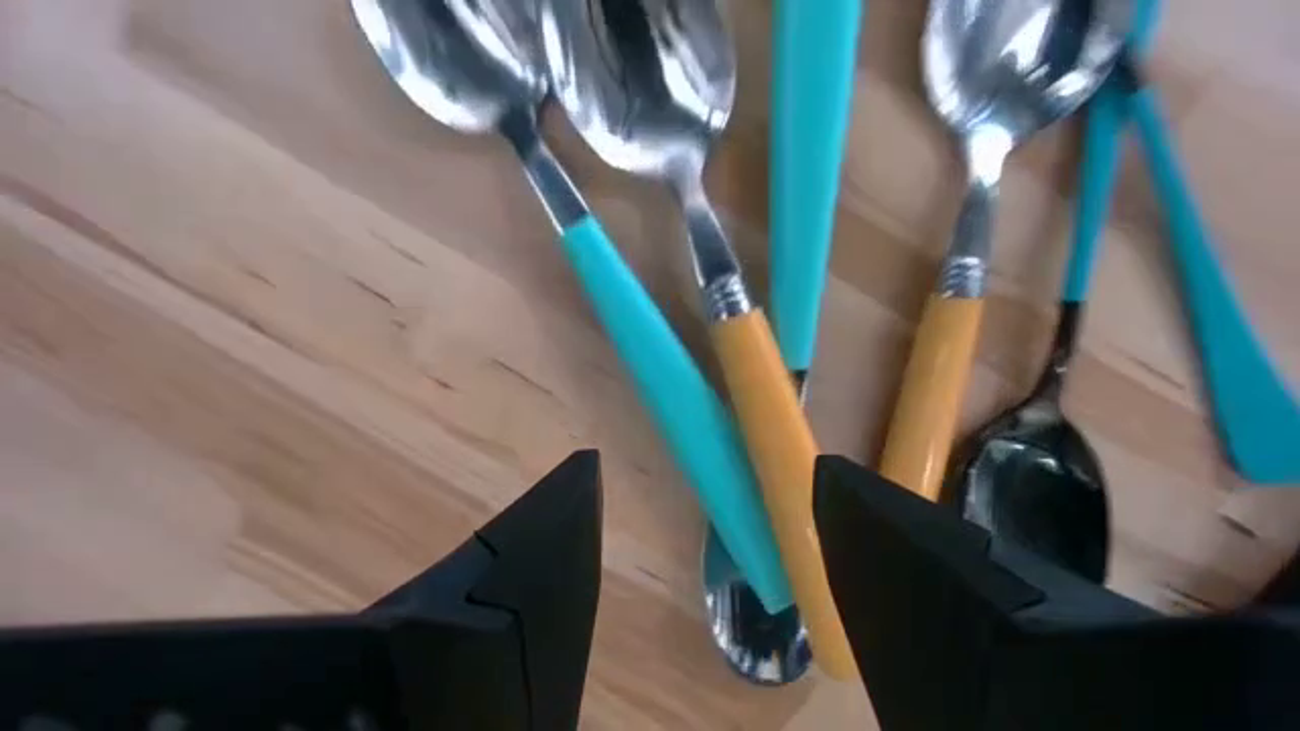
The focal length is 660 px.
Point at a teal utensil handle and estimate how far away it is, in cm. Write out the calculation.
Location: (801, 63)
Endpoints: (771, 179), (838, 187)
Size in pixels = sqrt((838 - 771)^2 + (187 - 179)^2) = 67 px
True size ≈ 1.4 cm
Depth = focal length * true size / size in pixels = 660 * 1.4 / 67 = 13.8 cm
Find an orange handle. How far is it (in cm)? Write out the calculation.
Location: (774, 425)
Endpoints: (740, 317), (854, 675)
Size in pixels = sqrt((854 - 740)^2 + (675 - 317)^2) = 376 px
True size ≈ 8.8 cm
Depth = focal length * true size / size in pixels = 660 * 8.8 / 376 = 15.4 cm
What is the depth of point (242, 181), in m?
0.161
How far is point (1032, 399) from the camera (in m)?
0.162
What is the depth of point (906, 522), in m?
0.078
